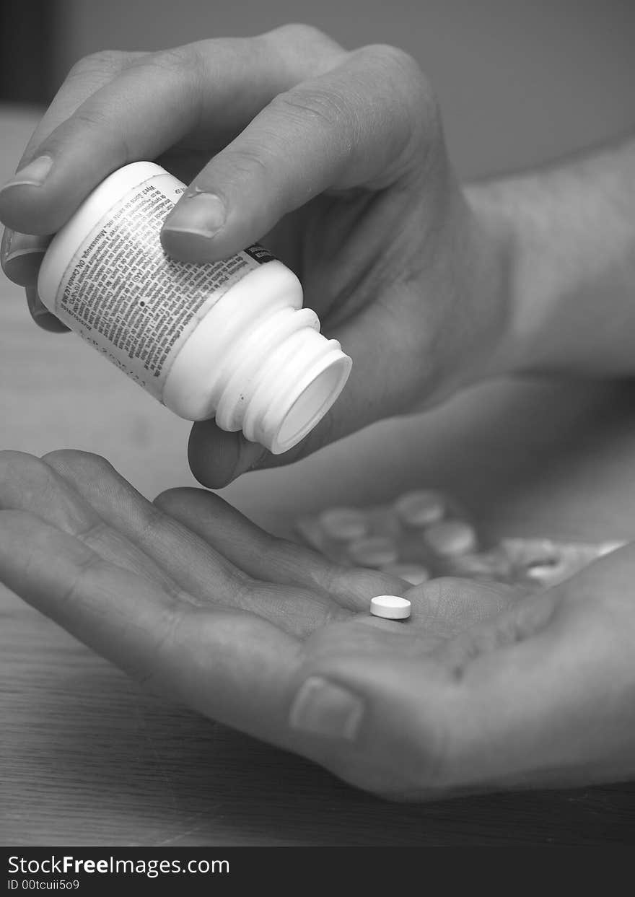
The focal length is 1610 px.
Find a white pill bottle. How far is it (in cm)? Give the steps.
Pixel: (191, 316)
Edges: (67, 224), (323, 416)
Span in the image = sqrt((323 - 67)^2 + (416 - 224)^2) = 320 px
True span ≈ 7.2 cm
Depth = focal length * true span / span in the image = 1610 * 7.2 / 320 = 36.2 cm
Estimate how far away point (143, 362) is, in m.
0.364
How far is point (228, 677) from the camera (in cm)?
32.4
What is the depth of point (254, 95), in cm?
44.2
